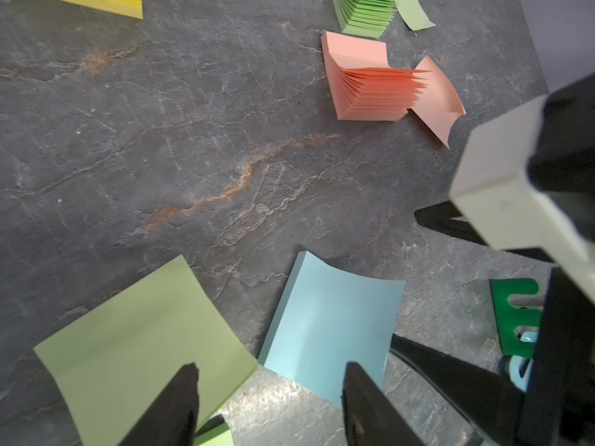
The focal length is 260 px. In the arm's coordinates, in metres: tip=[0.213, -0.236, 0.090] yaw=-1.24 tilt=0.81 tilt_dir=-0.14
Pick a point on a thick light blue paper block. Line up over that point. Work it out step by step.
Thick light blue paper block: at (338, 310)
Where the gripper would land: (225, 353)
Error right in the image ≈ 0.074 m
Error up in the image ≈ 0.019 m
Image right, in the arm's axes = (cos(yaw), sin(yaw)) = (cos(-1.24), sin(-1.24)) = (0.325, -0.946)
Image up, in the arm's axes = (-sin(yaw), cos(yaw)) = (0.946, 0.325)
Move = error right · image right + error up · image up = 0.074 · (0.325, -0.946) + 0.019 · (0.946, 0.325) = (0.042, -0.064) m
New position = tip + move = (0.213, -0.236) + (0.042, -0.064) = (0.255, -0.300) m
Length of the move = √(0.042² + (-0.064)²) = 0.077 m
Lined up before moving (within 0.02 m)? 0.077 ≥ 0.02, so no
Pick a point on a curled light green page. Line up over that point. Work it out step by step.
Curled light green page: at (421, 20)
Where the gripper would land: (225, 353)
Error right in the image ≈ 0.239 m
Error up in the image ≈ 0.335 m
Image right, in the arm's axes = (cos(yaw), sin(yaw)) = (cos(-1.24), sin(-1.24)) = (0.325, -0.946)
Image up, in the arm's axes = (-sin(yaw), cos(yaw)) = (0.946, 0.325)
Move = error right · image right + error up · image up = 0.239 · (0.325, -0.946) + 0.335 · (0.946, 0.325) = (0.395, -0.117) m
New position = tip + move = (0.213, -0.236) + (0.395, -0.117) = (0.608, -0.353) m
Length of the move = √(0.395² + (-0.117)²) = 0.412 m
Lined up before moving (within 0.02 m)? 0.412 ≥ 0.02, so no
